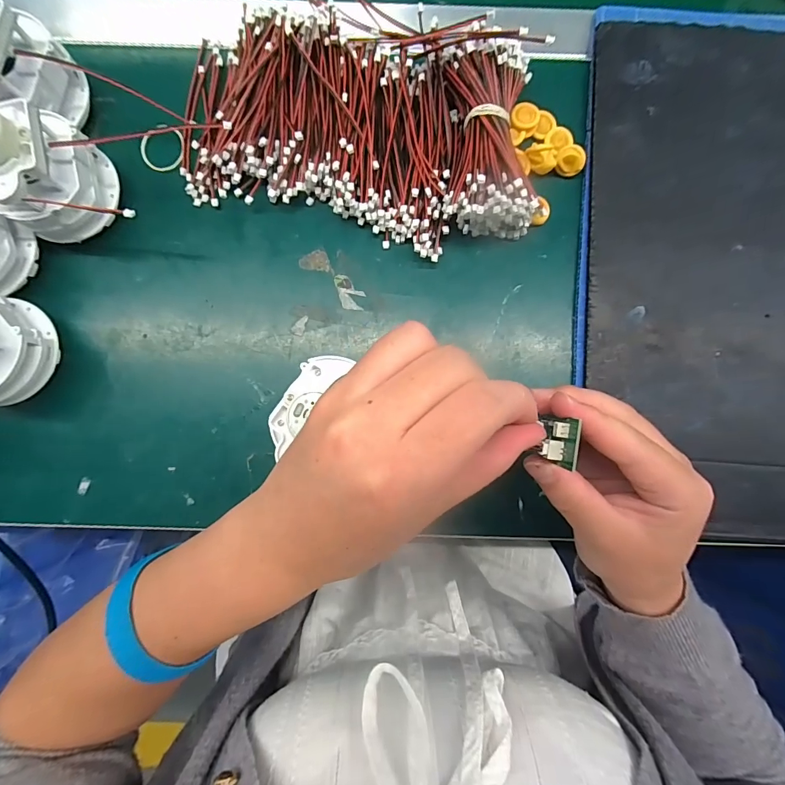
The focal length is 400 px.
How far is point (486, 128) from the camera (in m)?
0.244
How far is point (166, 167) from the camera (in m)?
0.284
